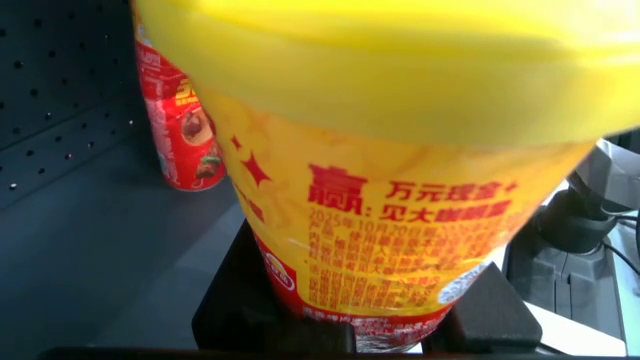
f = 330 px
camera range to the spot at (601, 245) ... 0.498 metres.
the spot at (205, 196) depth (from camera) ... 0.360 metres.
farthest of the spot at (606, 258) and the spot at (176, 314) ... The spot at (606, 258).
